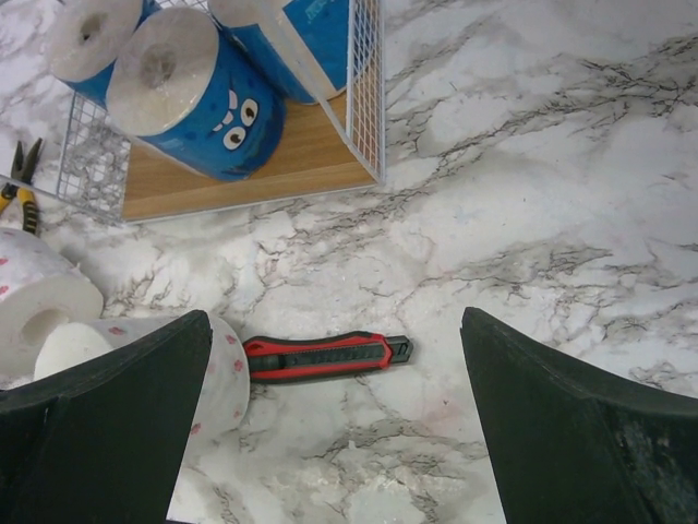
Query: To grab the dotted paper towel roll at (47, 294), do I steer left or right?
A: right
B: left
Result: B
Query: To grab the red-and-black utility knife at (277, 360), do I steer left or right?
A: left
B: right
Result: A
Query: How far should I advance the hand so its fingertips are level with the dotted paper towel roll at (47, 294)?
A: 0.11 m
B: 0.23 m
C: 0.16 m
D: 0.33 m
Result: C
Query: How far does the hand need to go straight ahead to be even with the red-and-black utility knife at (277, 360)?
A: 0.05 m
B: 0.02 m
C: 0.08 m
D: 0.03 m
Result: C
